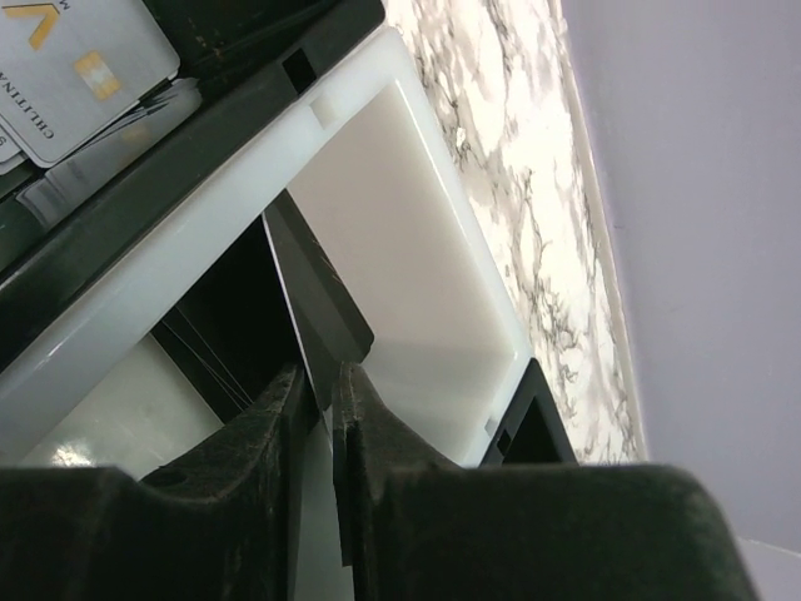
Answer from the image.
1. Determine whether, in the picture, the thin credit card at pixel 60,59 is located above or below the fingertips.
above
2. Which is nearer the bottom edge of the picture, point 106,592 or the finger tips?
point 106,592
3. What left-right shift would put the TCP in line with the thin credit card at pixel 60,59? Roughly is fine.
left: 68 mm
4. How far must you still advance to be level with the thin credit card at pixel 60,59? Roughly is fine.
60 mm
